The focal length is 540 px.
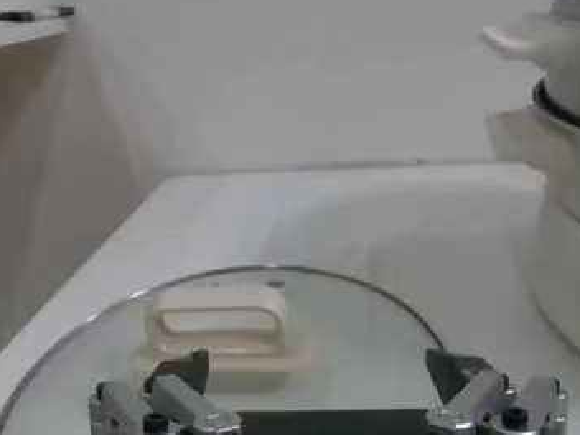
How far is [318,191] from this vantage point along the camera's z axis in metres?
0.630

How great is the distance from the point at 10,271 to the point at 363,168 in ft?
1.834

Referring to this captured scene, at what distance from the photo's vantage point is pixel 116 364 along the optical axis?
370mm

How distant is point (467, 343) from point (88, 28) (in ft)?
1.886

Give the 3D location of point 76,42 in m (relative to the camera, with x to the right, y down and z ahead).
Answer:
(-0.266, -0.218, 0.678)

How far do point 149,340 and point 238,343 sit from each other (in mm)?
55

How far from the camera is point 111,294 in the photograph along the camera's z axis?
0.462m

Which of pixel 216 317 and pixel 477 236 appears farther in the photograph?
pixel 477 236

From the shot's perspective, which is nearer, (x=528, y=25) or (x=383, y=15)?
(x=528, y=25)

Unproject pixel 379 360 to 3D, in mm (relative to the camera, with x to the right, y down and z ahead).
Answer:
(58, 93, 350)

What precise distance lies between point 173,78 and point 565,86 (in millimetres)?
489

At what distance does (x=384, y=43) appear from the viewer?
62.7 cm

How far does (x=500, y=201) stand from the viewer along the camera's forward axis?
1.835 ft

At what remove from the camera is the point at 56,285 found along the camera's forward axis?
823mm

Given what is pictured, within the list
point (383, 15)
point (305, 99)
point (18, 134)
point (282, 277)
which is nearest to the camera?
point (282, 277)

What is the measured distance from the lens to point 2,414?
0.333m

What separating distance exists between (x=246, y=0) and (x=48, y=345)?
0.434 meters

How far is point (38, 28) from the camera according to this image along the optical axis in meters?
0.607

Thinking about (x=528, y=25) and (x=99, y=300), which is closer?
(x=528, y=25)

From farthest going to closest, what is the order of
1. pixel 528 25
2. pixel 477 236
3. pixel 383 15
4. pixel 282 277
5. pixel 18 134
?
pixel 18 134 → pixel 383 15 → pixel 477 236 → pixel 282 277 → pixel 528 25

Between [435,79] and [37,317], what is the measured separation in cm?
48.9

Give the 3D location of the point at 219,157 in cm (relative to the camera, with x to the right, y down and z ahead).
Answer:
(-9.2, -7.8, 71.2)

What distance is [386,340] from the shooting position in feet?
1.203
